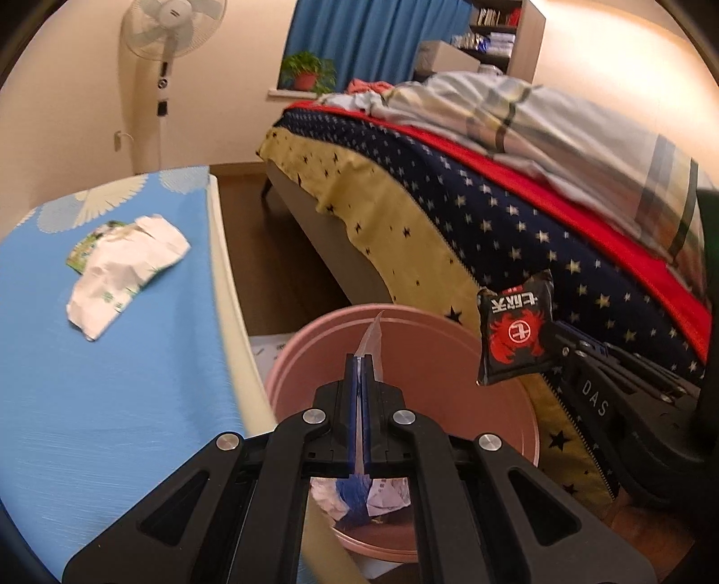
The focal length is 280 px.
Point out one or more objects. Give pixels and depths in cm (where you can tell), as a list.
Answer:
- green packet (83, 256)
- crumpled white wrapper (126, 274): 17.8 cm
- clear plastic bag (374, 342)
- pink bin (494, 404): 26.6 cm
- bed (517, 225): 22.3 cm
- blue-topped table (113, 382)

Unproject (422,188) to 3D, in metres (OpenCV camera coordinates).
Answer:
(0.078, -0.131, 0.324)

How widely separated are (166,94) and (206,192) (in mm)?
991

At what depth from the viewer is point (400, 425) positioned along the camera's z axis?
7.3 cm

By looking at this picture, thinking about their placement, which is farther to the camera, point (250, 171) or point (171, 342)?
point (250, 171)

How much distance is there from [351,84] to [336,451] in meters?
2.241

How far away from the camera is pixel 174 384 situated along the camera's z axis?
13.8 centimetres

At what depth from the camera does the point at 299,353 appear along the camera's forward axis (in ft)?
0.778

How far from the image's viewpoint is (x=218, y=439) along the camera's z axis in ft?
0.203

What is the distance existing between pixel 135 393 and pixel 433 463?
175 mm

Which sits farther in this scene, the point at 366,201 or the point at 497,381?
the point at 366,201

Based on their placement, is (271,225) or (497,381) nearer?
(497,381)

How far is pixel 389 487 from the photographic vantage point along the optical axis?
0.284 metres

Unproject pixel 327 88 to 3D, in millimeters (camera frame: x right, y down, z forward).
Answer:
(-217, -1383, 1488)

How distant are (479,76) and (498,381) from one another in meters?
0.566

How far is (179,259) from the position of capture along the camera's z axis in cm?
22.4

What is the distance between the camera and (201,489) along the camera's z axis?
47 mm

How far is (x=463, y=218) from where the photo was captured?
268mm
